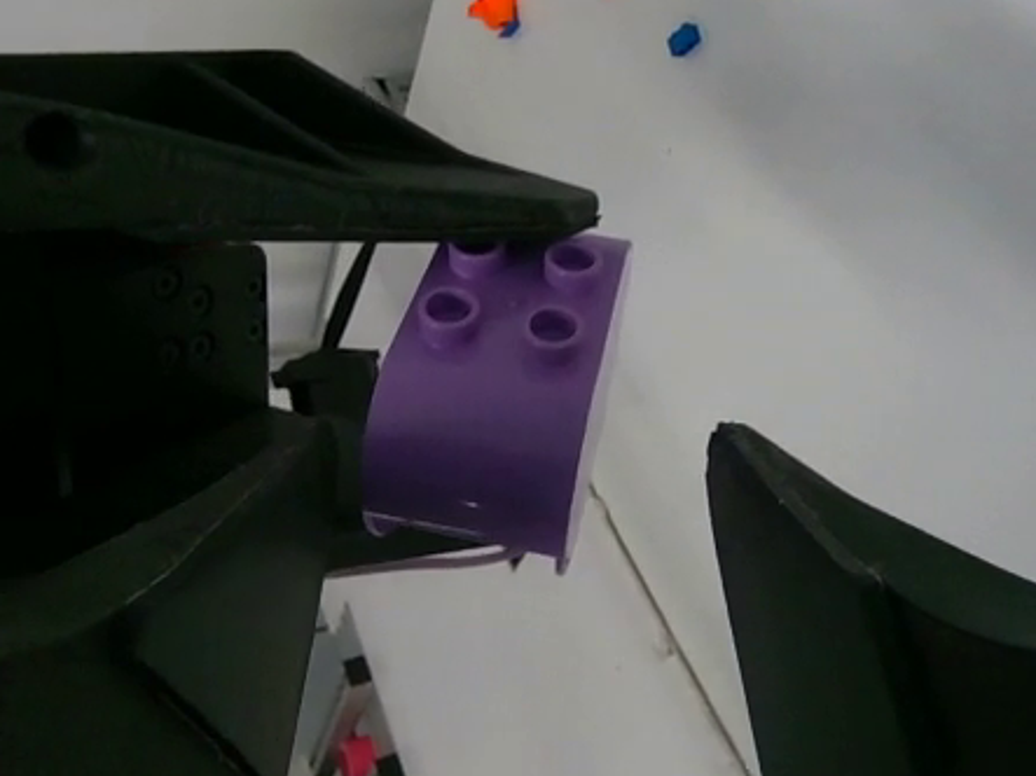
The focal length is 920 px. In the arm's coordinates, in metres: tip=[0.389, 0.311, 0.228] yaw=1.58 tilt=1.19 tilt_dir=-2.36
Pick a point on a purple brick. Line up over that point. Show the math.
Purple brick: at (482, 426)
Going straight down, the gripper lands at: (521, 437)
Error right in the image ≈ 0.013 m (as if seen from straight overhead; perspective puts the point's pixel left of the landing spot)
Error up in the image ≈ 0.006 m
Image right, in the arm's axes = (cos(yaw), sin(yaw)) = (cos(1.58), sin(1.58)) = (-0.009, 1.000)
Image up, in the arm's axes = (-sin(yaw), cos(yaw)) = (-1.000, -0.009)
Move = error right × image right + error up × image up = 0.013 × (-0.009, 1.000) + 0.006 × (-1.000, -0.009) = (-0.006, 0.013) m
Goal = tip + move = (0.389, 0.311) + (-0.006, 0.013) = (0.383, 0.324) m
Distance to move = √((-0.006)² + 0.013²) = 0.014 m
Lined up to begin with (within 0.02 m)? 0.014 < 0.02, so yes
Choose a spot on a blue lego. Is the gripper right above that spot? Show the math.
Blue lego: at (686, 40)
Going straight down, the gripper lands at: (521, 437)
Error right in the image ≈ -0.243 m (as if seen from straight overhead; perspective puts the point's pixel right of the landing spot)
Error up in the image ≈ 0.110 m
Image right, in the arm's axes = (cos(yaw), sin(yaw)) = (cos(1.58), sin(1.58)) = (-0.009, 1.000)
Image up, in the arm's axes = (-sin(yaw), cos(yaw)) = (-1.000, -0.009)
Move = error right × image right + error up × image up = -0.243 × (-0.009, 1.000) + 0.110 × (-1.000, -0.009) = (-0.108, -0.244) m
Goal = tip + move = (0.389, 0.311) + (-0.108, -0.244) = (0.281, 0.067) m
Distance to move = √((-0.108)² + (-0.244)²) = 0.267 m
Lined up (within 0.02 m)? 0.267 ≥ 0.02, so no
